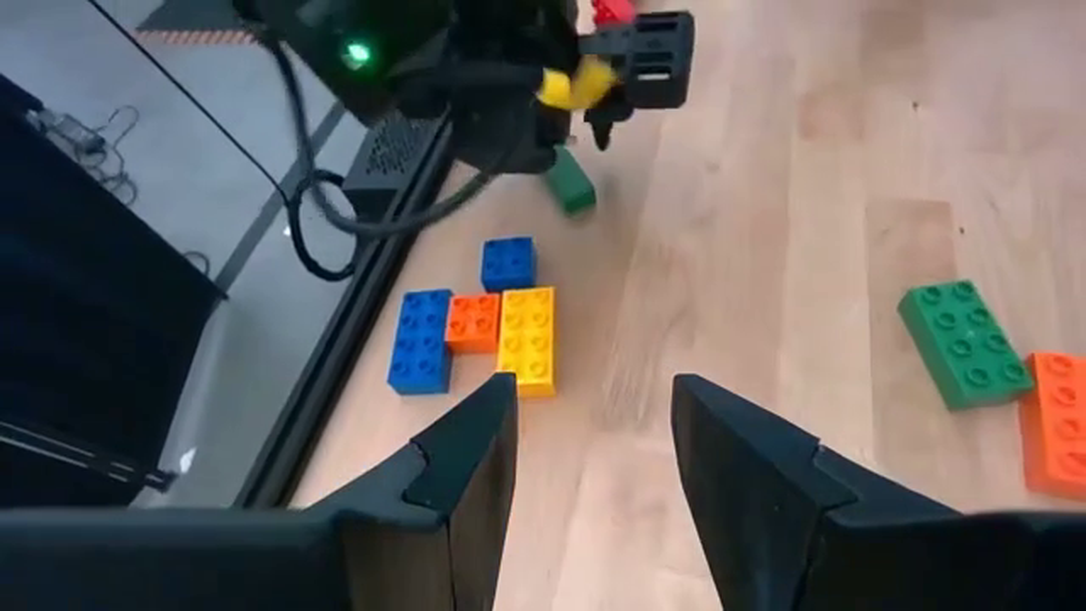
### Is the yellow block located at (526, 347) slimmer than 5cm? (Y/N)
Y

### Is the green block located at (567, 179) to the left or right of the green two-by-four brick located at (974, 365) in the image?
left

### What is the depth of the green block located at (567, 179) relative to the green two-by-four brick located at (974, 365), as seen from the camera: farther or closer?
farther

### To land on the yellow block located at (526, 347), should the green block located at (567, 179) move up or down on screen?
down

